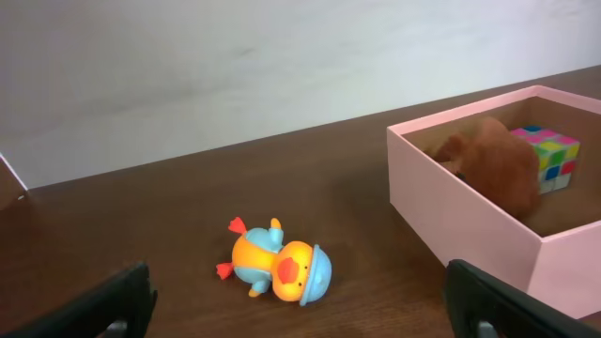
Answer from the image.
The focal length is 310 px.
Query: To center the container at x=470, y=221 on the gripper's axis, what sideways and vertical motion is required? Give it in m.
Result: right: 0.130 m, down: 0.066 m
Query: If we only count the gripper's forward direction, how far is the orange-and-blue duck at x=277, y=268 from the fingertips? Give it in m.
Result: 0.135 m
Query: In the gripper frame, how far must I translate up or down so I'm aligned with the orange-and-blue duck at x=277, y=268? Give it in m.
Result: down: 0.127 m
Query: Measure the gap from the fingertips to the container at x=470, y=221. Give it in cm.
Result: 19.0 cm
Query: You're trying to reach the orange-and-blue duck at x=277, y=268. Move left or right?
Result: left
